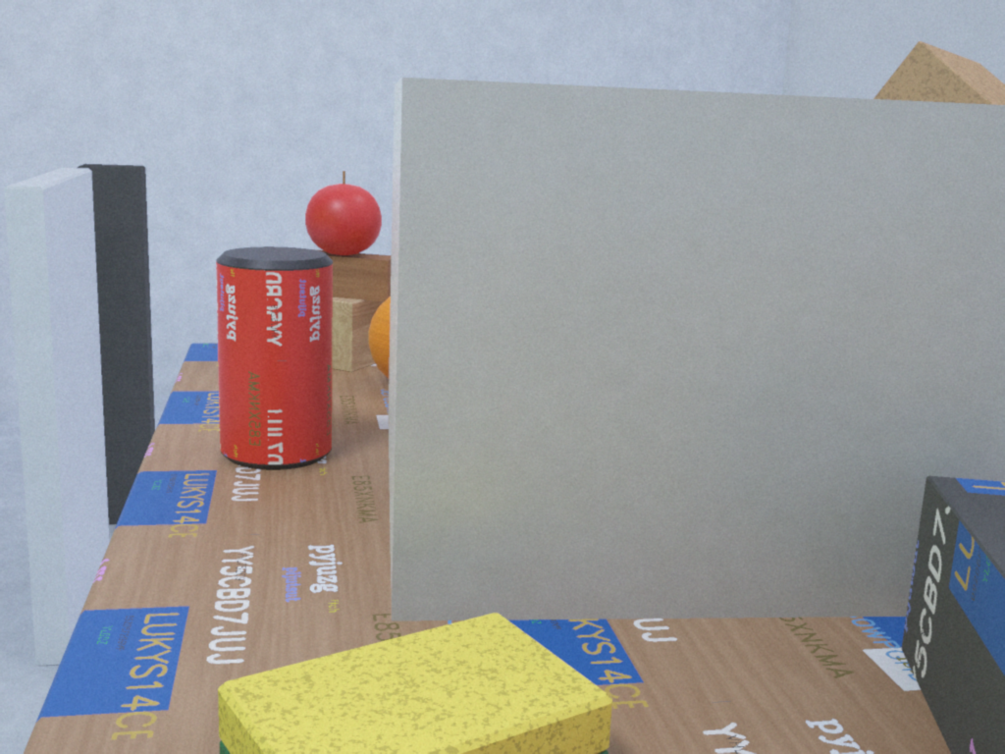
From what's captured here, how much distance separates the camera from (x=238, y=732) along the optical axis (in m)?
0.340

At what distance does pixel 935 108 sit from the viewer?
42.9 centimetres

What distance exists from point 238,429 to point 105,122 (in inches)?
101.52

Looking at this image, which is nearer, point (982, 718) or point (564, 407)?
point (982, 718)

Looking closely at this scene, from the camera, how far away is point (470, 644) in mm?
387

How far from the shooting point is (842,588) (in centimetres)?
47.7

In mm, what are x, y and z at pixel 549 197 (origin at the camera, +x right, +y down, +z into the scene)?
(18, -69, 422)

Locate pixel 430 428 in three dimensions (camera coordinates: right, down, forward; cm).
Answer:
(-2.9, 2.1, 44.0)

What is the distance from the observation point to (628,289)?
1.424ft

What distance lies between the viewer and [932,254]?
0.444 metres

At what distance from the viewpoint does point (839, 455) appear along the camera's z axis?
462 millimetres

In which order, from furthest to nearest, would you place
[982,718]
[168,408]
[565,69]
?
[565,69] → [168,408] → [982,718]

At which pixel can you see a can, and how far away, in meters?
(275, 355), 0.614 meters

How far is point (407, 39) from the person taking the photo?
3.355 metres

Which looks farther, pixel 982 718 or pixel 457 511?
pixel 457 511

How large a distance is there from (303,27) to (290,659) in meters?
3.005

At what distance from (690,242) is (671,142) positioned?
0.130 ft

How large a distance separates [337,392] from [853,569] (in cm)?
43.6
